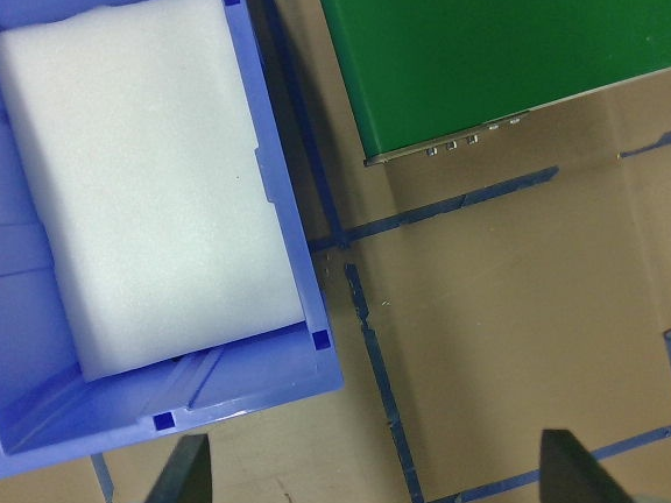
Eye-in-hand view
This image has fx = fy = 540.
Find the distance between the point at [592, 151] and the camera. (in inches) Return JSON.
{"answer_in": 17}
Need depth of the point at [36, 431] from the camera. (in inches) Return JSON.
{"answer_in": 13}
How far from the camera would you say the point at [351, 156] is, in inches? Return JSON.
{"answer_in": 17}
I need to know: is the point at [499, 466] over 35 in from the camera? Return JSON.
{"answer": false}
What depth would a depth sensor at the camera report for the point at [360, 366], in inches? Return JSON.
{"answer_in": 17}
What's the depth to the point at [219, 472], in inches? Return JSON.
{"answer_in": 17}
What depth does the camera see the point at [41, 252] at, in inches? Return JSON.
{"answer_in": 15}
